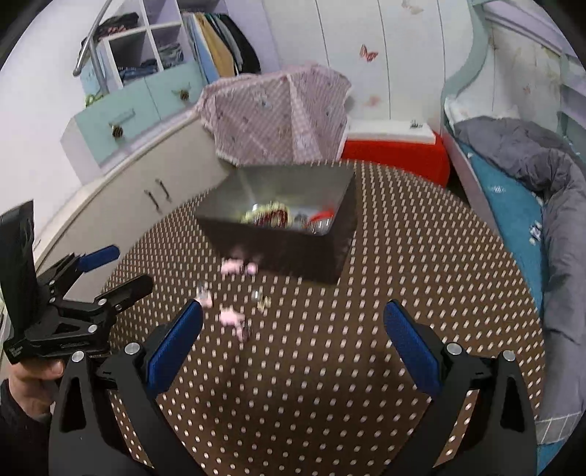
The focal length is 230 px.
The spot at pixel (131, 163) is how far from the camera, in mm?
641 mm
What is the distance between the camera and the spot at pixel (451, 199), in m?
0.235 m
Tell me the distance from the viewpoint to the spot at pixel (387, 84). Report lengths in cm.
113.7 cm
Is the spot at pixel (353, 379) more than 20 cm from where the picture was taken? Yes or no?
no
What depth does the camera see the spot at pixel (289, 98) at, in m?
0.787 m
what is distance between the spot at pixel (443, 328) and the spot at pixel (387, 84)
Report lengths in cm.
156.5 cm
